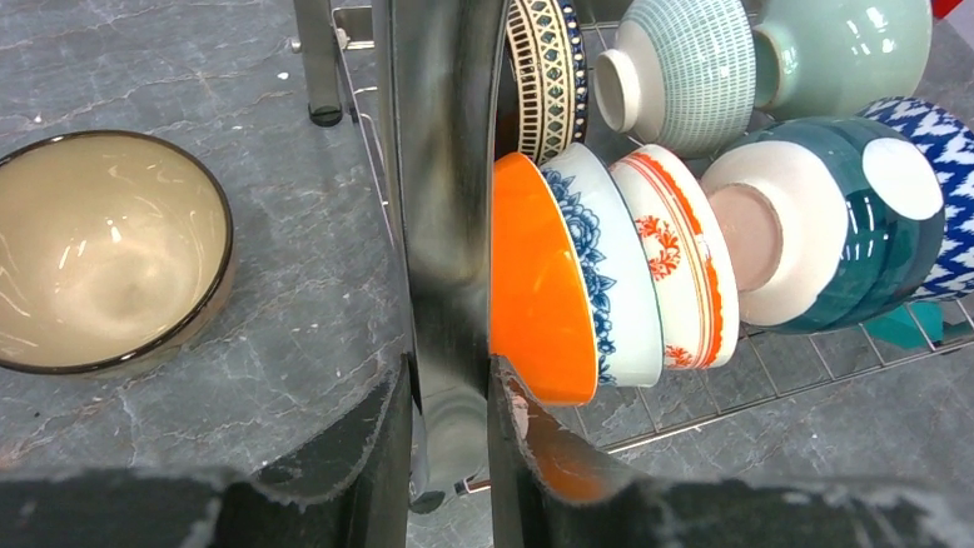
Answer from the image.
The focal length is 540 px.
- The tan bowl at pixel (x=82, y=250): still ahead of the fingertips after they advance 0.07 m in the direction they face?
- Yep
- The orange bowl at pixel (x=542, y=337): still ahead of the fingertips after they advance 0.02 m in the direction they face?
- Yep
- The blue-and-white patterned bowl at pixel (x=622, y=299): still ahead of the fingertips after they advance 0.07 m in the direction they face?
- Nope
- Does the end effector need a leftward or rightward shift to align with the blue-and-white patterned bowl at pixel (x=622, y=299)?
- Right
- Is the tan bowl at pixel (x=82, y=250) to the gripper's left or to its right?
- Left
